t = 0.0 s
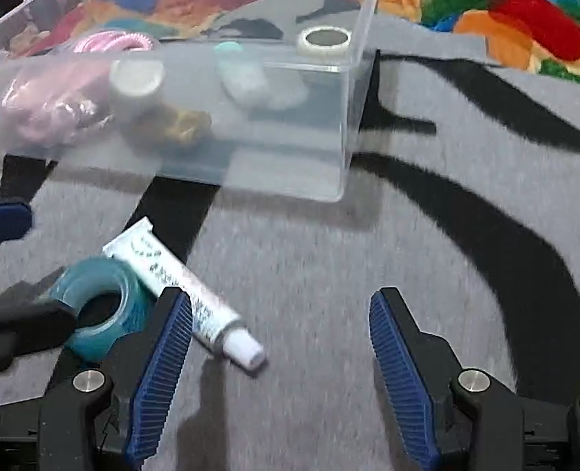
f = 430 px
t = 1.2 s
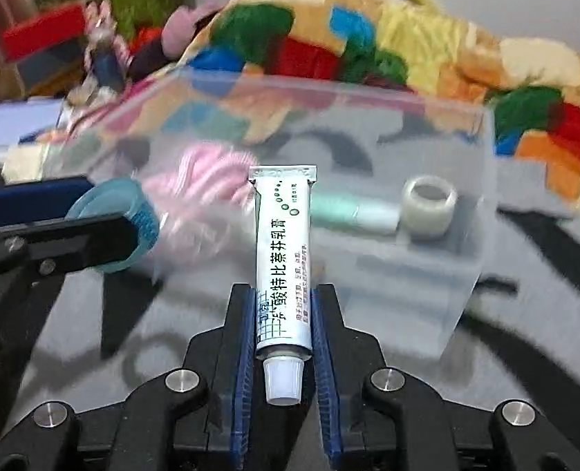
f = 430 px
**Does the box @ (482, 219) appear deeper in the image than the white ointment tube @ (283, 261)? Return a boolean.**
True

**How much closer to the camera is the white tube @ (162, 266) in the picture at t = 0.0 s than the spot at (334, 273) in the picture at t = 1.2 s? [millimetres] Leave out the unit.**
33

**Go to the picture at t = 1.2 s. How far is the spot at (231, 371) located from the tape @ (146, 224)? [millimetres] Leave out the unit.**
91

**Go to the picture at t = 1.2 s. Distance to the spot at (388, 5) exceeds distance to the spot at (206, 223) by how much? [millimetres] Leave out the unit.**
587

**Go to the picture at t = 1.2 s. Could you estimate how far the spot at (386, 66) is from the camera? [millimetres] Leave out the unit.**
756

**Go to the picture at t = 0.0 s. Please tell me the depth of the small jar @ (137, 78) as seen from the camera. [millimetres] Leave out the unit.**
159

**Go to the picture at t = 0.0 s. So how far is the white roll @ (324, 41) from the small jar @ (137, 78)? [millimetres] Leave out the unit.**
133

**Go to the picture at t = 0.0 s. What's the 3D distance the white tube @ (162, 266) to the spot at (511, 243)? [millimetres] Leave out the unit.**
143

